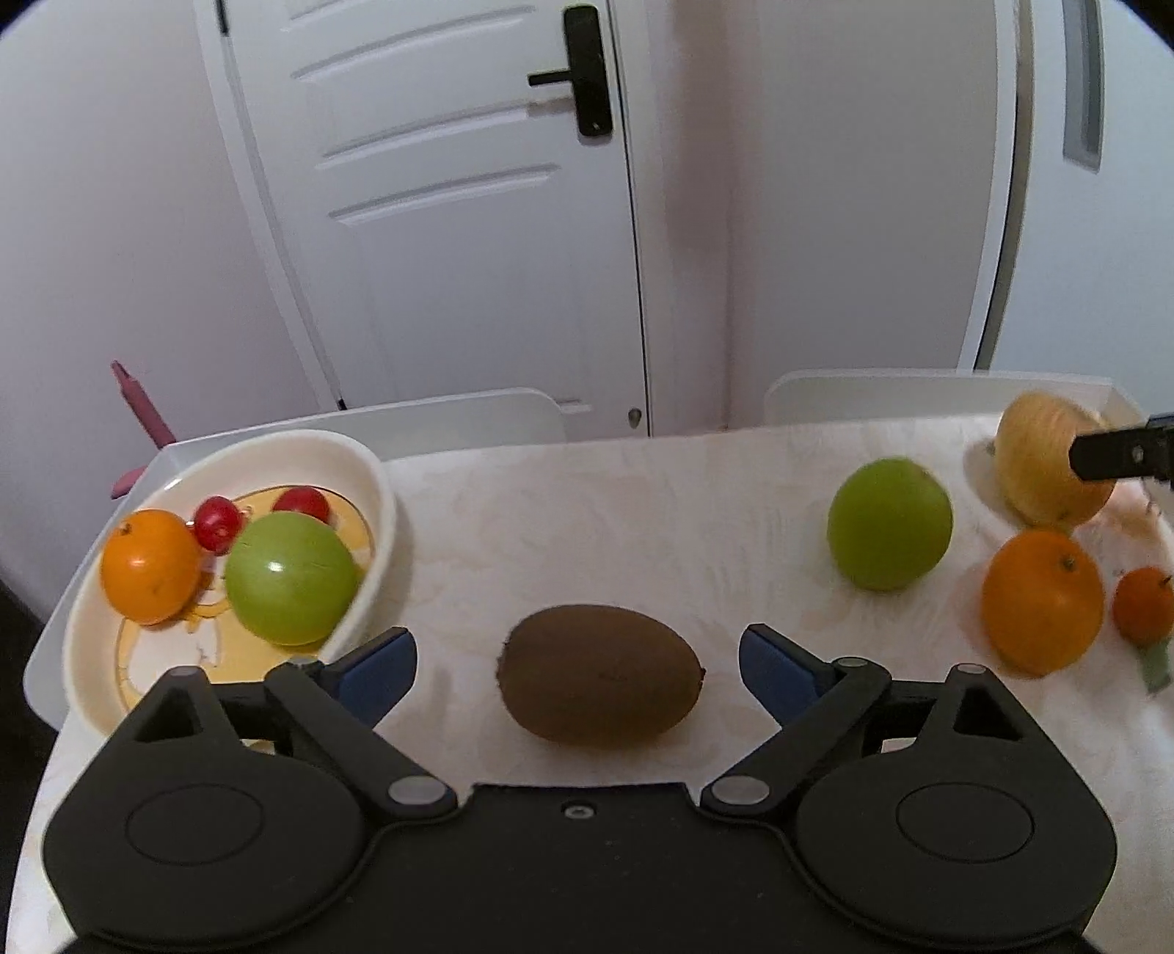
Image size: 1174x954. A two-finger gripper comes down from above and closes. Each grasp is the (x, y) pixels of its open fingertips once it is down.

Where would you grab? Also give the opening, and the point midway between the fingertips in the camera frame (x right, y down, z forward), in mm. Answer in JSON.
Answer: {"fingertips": [[478, 719], [728, 663]], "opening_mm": 88, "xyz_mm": [8, 63, 178]}

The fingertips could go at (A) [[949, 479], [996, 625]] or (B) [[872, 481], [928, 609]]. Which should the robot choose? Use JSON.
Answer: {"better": "B", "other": "misses"}

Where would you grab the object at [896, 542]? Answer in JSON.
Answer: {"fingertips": [[802, 549], [957, 534]]}

